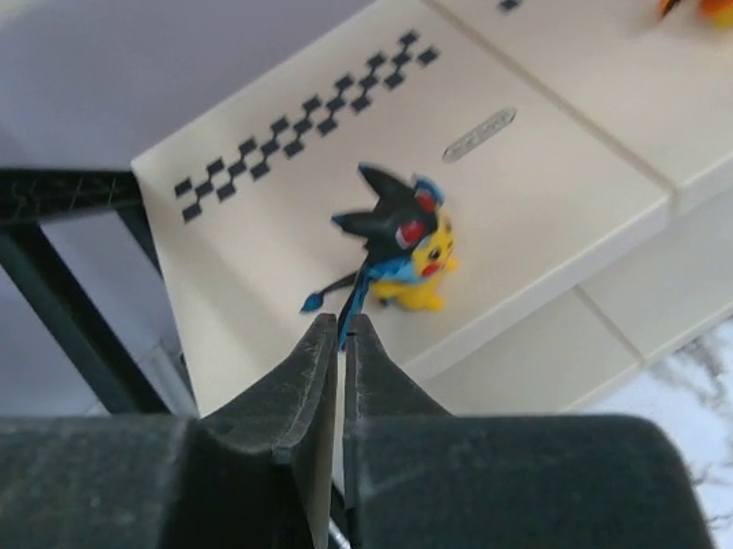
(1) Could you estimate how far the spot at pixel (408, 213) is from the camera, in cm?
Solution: Looks like 19.3 cm.
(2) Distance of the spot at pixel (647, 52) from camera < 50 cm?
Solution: yes
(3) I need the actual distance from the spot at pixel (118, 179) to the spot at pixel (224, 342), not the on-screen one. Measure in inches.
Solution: Roughly 5.8 in in a straight line.
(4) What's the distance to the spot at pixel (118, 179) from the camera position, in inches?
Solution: Its depth is about 13.3 in.
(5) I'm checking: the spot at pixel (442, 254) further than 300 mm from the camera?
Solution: no
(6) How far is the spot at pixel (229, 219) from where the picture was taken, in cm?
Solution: About 30.8 cm from the camera.
